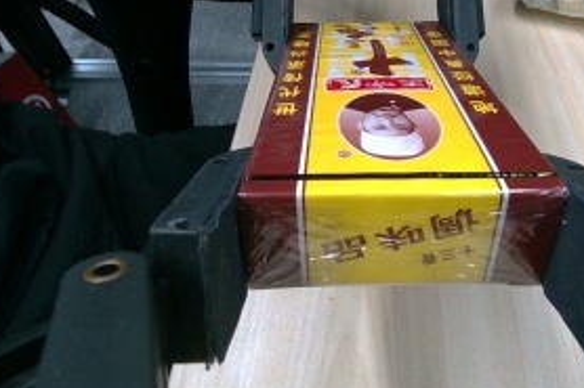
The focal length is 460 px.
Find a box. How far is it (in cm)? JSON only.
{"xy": [404, 191], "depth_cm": 7.5}
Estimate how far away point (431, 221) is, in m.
0.077
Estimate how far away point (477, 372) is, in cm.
17.0
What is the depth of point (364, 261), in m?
0.080
